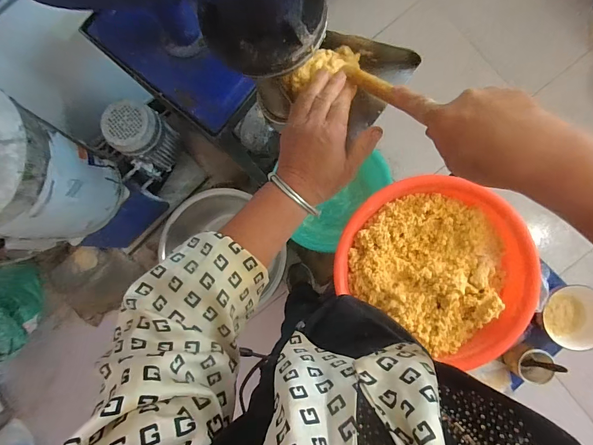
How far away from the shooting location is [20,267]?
4.736ft

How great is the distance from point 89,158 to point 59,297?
832mm

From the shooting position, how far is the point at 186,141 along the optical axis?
1.51 metres

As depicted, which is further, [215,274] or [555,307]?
[555,307]

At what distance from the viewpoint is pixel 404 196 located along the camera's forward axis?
804 millimetres

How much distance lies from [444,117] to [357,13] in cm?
168.2

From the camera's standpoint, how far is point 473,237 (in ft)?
2.52

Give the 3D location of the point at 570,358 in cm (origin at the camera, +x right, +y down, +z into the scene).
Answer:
(108.2, 53.8, 126.8)

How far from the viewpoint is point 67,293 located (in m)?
1.55

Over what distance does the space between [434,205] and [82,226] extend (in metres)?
1.07

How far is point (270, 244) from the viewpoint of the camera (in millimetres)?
363

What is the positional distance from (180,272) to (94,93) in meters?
1.07

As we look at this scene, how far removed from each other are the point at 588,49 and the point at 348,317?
1735 mm

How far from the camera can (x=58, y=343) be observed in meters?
1.64

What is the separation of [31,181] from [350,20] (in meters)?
1.52

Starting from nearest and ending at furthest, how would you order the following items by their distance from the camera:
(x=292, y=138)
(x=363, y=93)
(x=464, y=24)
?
(x=292, y=138) → (x=363, y=93) → (x=464, y=24)

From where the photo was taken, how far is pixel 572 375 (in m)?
1.26

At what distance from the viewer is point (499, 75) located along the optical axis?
1.51 meters

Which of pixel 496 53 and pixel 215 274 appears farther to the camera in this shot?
pixel 496 53

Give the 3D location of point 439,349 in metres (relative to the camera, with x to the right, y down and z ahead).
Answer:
(0.330, 0.294, 0.757)

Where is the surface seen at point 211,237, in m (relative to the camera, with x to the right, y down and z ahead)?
(-0.086, 0.016, 0.349)

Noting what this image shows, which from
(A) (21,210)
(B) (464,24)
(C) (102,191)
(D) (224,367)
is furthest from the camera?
(B) (464,24)

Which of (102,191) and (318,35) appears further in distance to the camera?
(102,191)
